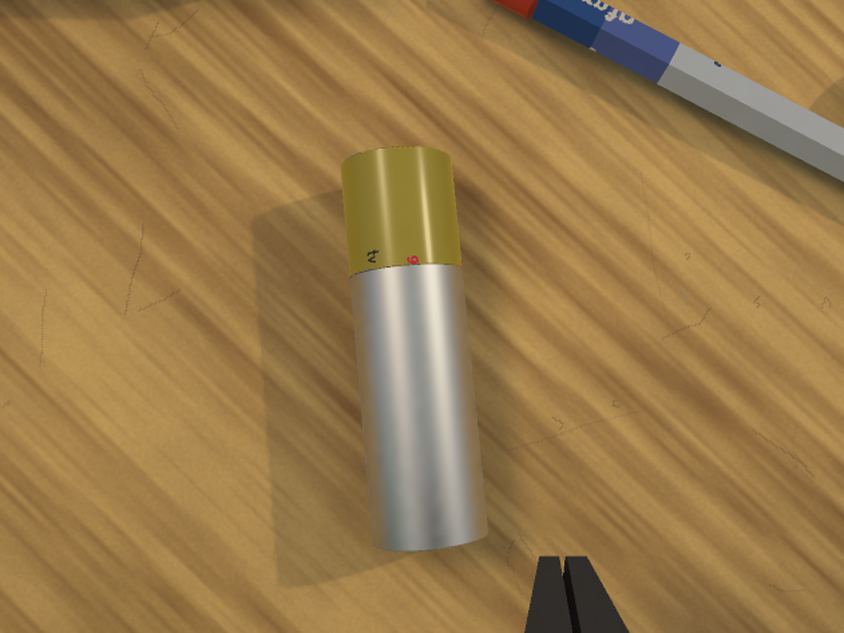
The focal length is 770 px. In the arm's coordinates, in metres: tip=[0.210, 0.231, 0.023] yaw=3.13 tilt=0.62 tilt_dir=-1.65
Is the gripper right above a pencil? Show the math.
Pencil: at (781, 123)
Where the gripper would land if it went straight down: (517, 526)
Offset right in the image: about 0.051 m
Offset up in the image: about 0.079 m
Image right, in the arm's axes = (cos(yaw), sin(yaw)) = (cos(3.13), sin(3.13)) = (-1.000, 0.012)
Image up, in the arm's axes = (-sin(yaw), cos(yaw)) = (-0.012, -1.000)
Move = offset right * image right + offset up * image up = 0.051 * (-1.000, 0.012) + 0.079 * (-0.012, -1.000) = (-0.052, -0.078) m
New position = tip + move = (0.210, 0.231) + (-0.052, -0.078) = (0.158, 0.153) m
Distance to move = sqrt((-0.052)^2 + (-0.078)^2) = 0.094 m
Lined up (within 0.02 m)? 0.094 >= 0.02, so no
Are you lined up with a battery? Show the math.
Battery: at (412, 349)
Where the gripper would land if it went straight down: (517, 526)
Offset right in the image: about -0.020 m
Offset up in the image: about 0.033 m
Image right, in the arm's axes = (cos(yaw), sin(yaw)) = (cos(3.13), sin(3.13)) = (-1.000, 0.012)
Image up, in the arm's axes = (-sin(yaw), cos(yaw)) = (-0.012, -1.000)
Move = offset right * image right + offset up * image up = -0.020 * (-1.000, 0.012) + 0.033 * (-0.012, -1.000) = (0.020, -0.033) m
New position = tip + move = (0.210, 0.231) + (0.020, -0.033) = (0.230, 0.198) m
Distance to move = sqrt(0.020^2 + (-0.033)^2) = 0.039 m
Lined up (within 0.02 m)? 0.039 >= 0.02, so no
